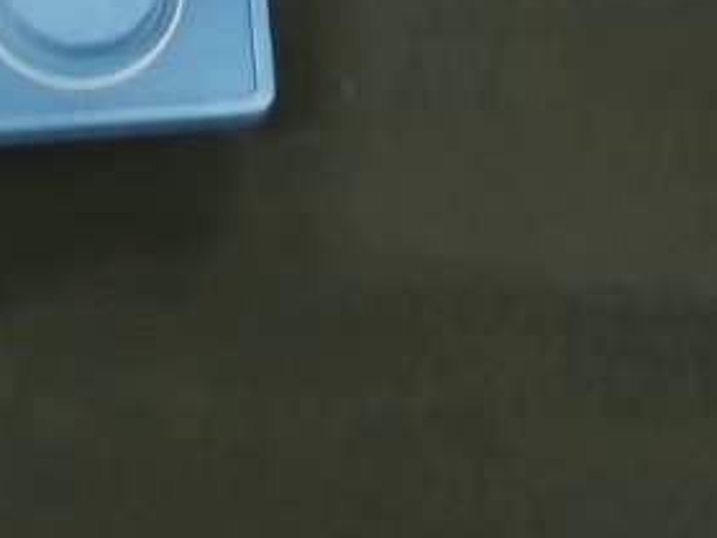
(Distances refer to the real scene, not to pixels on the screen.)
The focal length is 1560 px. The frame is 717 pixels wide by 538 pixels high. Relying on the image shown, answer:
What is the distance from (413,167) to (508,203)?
0.86 inches

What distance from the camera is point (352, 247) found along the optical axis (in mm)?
332

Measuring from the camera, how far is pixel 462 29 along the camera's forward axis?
14.10 inches

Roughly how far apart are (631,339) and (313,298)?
2.65 inches

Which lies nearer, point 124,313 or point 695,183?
point 124,313

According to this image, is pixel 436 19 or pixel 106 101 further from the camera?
pixel 436 19

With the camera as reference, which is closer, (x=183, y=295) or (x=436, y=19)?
(x=183, y=295)

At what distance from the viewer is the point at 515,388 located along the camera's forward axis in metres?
0.326

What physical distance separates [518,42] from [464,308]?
0.224 feet

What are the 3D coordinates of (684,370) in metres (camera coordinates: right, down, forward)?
(0.068, 0.021, 0.334)

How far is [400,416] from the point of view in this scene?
1.046 feet

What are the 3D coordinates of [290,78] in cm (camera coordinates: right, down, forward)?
(-1.5, -4.2, 34.5)

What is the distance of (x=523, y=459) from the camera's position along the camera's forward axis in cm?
32.0

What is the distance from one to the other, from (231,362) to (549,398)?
0.066 metres

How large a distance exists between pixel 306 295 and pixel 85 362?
4.8cm

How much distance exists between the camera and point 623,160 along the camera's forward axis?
13.83 inches

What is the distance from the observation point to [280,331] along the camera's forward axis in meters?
0.322

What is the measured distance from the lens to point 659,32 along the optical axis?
1.203 feet

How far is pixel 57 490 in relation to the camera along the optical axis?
300 millimetres

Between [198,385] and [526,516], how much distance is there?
7.0 cm

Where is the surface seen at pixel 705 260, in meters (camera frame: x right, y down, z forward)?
(0.075, -0.002, 0.345)
